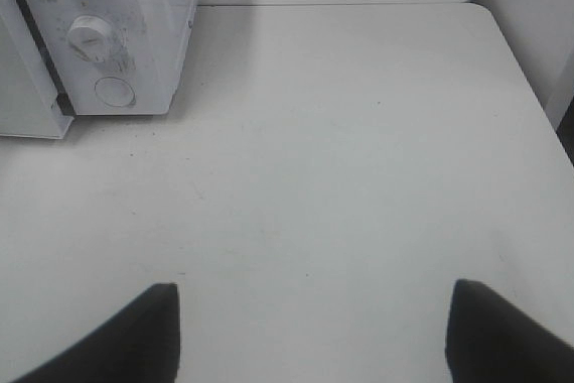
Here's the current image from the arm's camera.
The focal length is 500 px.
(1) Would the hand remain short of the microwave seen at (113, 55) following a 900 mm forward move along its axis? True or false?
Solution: false
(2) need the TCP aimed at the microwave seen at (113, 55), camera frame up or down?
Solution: up
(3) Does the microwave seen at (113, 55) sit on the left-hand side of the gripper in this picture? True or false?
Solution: true
